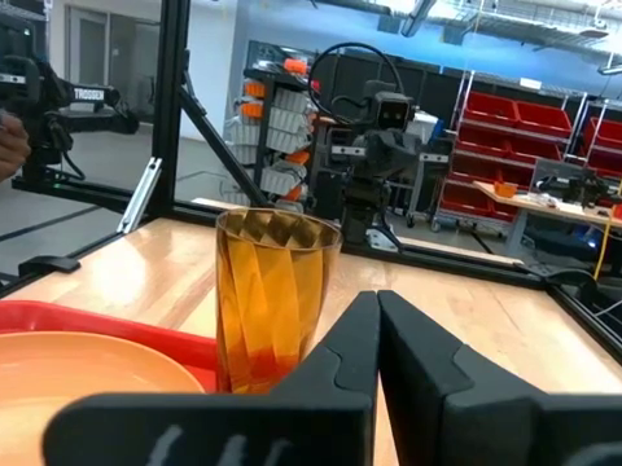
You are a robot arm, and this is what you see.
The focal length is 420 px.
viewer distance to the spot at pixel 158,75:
685 millimetres
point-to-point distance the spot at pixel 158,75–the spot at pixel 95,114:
172 millimetres
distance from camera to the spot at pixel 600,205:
2476 millimetres
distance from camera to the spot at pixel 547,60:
4534 millimetres
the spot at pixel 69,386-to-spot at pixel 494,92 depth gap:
3781 millimetres
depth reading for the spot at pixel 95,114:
772 millimetres
